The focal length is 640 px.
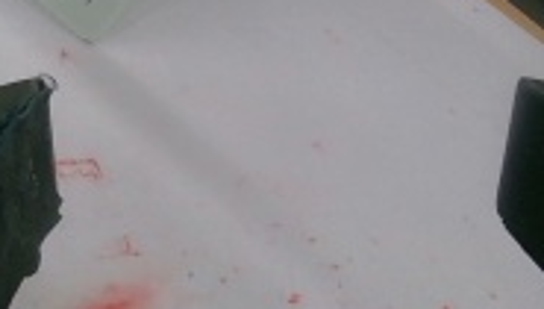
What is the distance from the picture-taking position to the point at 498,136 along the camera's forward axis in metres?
0.345

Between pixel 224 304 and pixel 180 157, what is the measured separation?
0.051m

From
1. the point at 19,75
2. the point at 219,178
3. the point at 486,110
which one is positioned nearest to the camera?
the point at 19,75

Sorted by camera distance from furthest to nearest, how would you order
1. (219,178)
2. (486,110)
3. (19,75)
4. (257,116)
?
(486,110)
(257,116)
(219,178)
(19,75)

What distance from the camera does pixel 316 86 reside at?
280 millimetres

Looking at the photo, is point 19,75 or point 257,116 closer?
point 19,75

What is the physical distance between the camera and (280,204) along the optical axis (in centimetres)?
22.4

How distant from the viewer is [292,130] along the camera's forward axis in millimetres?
251

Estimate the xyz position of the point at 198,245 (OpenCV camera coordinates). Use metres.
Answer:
(-0.022, 0.027, 0.193)

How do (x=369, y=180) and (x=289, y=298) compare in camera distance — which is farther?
(x=369, y=180)

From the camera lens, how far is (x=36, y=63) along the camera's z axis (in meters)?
0.201

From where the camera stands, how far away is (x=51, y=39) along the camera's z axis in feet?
0.689

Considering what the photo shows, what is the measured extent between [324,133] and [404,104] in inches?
2.61

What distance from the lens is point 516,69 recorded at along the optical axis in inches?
16.27

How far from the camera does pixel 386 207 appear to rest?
255 mm

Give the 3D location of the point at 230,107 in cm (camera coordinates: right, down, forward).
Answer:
(-1.6, -1.8, 24.0)

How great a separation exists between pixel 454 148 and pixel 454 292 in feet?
0.284

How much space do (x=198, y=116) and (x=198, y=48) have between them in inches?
1.45

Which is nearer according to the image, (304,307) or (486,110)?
(304,307)

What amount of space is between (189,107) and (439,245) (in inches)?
4.44

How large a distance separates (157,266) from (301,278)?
0.050 meters

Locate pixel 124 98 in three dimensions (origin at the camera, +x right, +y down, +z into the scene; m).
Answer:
(-0.050, -0.019, 0.212)

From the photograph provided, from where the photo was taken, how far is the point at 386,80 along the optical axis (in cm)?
31.6
